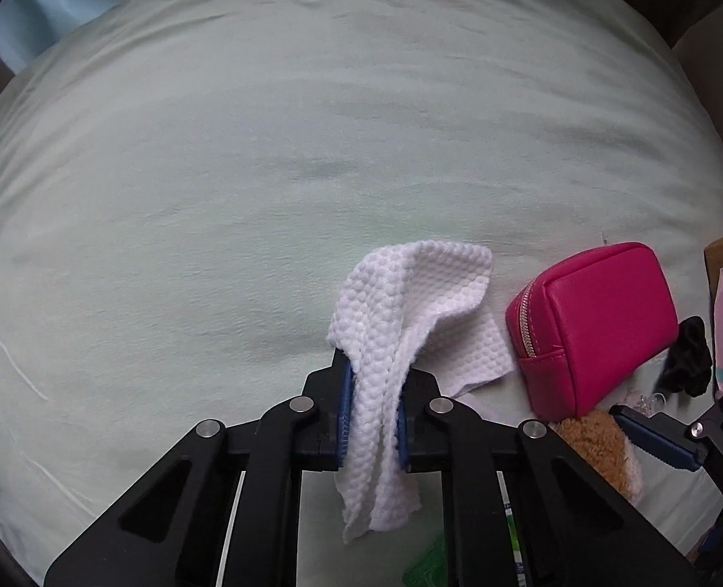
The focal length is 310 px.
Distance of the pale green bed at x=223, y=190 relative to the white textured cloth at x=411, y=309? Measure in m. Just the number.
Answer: 0.091
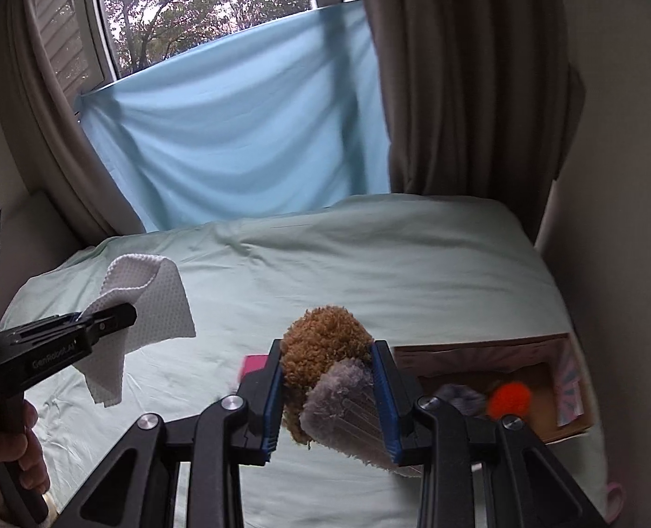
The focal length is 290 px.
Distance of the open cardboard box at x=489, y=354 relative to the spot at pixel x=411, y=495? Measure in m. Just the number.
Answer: 0.240
